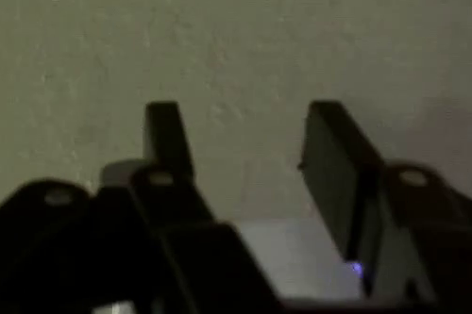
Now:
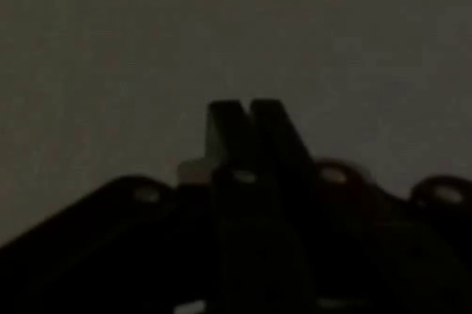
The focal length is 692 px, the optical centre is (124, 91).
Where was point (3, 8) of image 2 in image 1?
out of view
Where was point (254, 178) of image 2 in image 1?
on the gripper
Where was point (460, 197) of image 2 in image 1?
on the gripper
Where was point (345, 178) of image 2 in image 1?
on the gripper
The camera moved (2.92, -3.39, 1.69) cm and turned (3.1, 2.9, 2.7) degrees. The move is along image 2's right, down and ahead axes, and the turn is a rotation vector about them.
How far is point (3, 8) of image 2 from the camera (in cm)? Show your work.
Match in image 1: out of view, so can't triangulate
Depth ~ 33.9 cm
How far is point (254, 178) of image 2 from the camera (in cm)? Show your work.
Match in image 1: it moves with the camera, so can't triangulate
Depth ~ 12.7 cm
